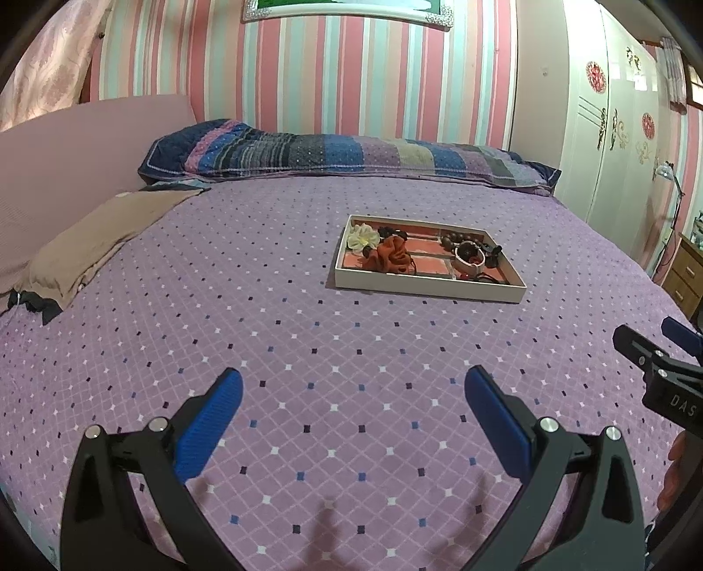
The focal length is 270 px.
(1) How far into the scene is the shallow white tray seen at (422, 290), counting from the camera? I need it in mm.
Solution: It's 416 millimeters away.
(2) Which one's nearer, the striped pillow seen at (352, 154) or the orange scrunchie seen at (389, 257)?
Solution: That's the orange scrunchie.
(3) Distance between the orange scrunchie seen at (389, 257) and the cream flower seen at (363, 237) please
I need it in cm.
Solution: My estimate is 13.0 centimeters.
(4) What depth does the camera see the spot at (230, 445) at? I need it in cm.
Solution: About 20.7 centimeters.
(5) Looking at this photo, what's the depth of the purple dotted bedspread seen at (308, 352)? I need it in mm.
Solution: Looks like 314 millimeters.
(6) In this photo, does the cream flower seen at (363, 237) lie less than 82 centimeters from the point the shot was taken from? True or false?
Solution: true
